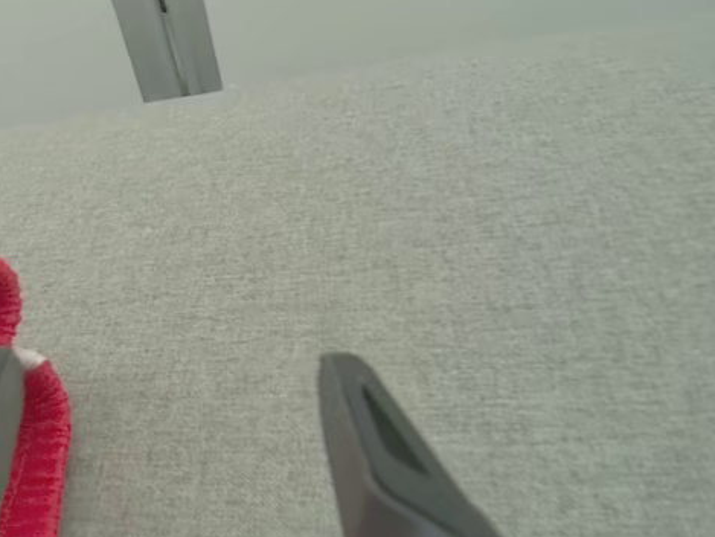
Q: I'd like to know how much farther the spot at pixel x=448, y=229 is than the spot at pixel x=266, y=470 from where the camera is.
[A] 5.5 inches
[B] 1.2 inches
[C] 2.6 inches
A: C
Q: Depth order question: does the spot at pixel x=656, y=101 come after the spot at pixel x=685, y=356 going away from the camera?
[A] Yes
[B] No
A: A
Q: How much further away from here is the spot at pixel x=371, y=308 than the spot at pixel x=697, y=394?
[A] 0.1 inches
[B] 0.5 inches
[C] 1.1 inches
[D] 0.3 inches
A: C
Q: Find out if the spot at pixel x=273, y=403 is farther than 3 inches from the camera
[A] No
[B] Yes
A: B
